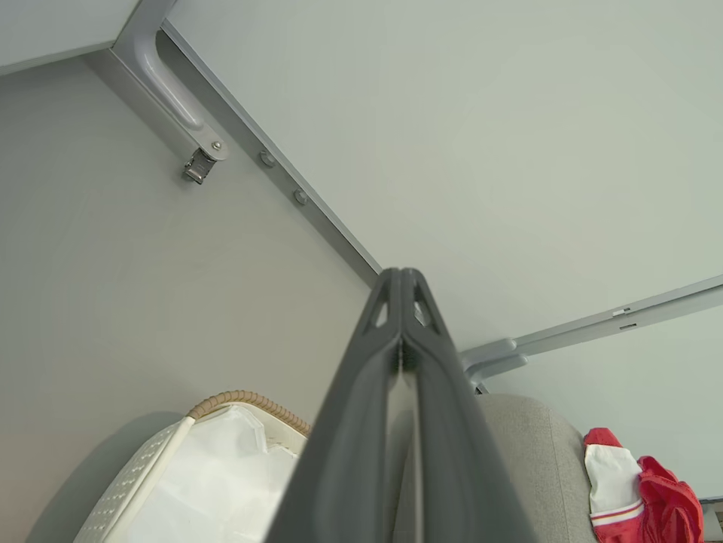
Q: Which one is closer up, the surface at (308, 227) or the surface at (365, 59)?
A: The surface at (365, 59)
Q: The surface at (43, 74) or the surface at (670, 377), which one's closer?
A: The surface at (43, 74)
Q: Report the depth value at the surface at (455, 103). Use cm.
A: About 55.2 centimeters
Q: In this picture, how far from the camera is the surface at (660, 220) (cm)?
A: About 58.6 centimeters
